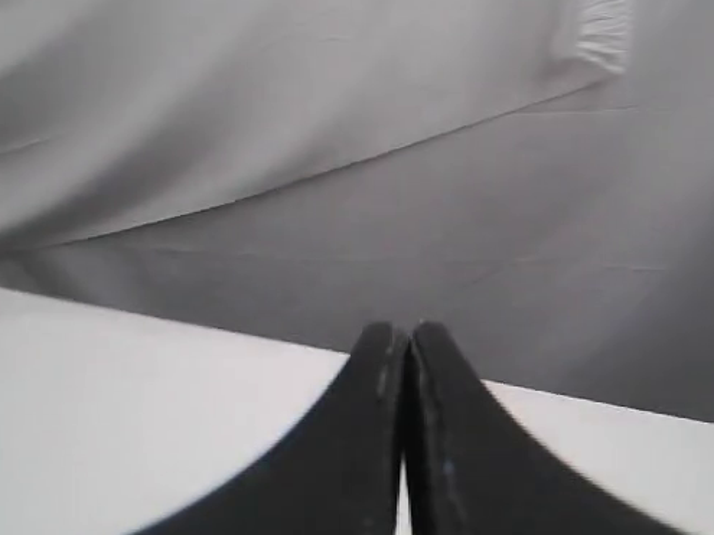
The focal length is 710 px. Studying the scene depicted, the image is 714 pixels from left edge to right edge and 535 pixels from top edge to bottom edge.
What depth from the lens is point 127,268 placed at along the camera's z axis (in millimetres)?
1443

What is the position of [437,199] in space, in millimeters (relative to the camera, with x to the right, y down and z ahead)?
(133, -112, 1161)

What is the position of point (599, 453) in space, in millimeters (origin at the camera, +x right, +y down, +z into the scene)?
(217, 166, 644)

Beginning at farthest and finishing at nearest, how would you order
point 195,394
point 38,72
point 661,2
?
point 38,72, point 661,2, point 195,394

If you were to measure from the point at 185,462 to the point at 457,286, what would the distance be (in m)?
0.659

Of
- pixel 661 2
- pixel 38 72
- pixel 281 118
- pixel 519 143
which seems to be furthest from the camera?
pixel 38 72

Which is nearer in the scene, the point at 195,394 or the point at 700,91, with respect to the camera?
the point at 195,394

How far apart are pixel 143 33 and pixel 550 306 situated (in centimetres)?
83.0

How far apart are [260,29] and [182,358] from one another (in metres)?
0.586

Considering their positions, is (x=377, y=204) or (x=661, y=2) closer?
(x=661, y=2)

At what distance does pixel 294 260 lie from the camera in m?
1.299

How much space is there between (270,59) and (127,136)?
12.89 inches

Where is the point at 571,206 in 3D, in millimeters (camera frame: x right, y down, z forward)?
(337, -95, 1095)

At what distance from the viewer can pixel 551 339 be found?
3.941 feet

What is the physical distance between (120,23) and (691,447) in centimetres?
108.4

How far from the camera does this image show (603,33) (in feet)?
3.150

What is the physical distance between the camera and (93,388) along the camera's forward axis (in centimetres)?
75.7

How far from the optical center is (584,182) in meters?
1.073

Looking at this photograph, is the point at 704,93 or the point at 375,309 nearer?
the point at 704,93

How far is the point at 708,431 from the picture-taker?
659 mm

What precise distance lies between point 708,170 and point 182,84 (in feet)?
2.810

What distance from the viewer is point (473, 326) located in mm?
1240

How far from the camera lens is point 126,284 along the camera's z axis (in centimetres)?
146.2
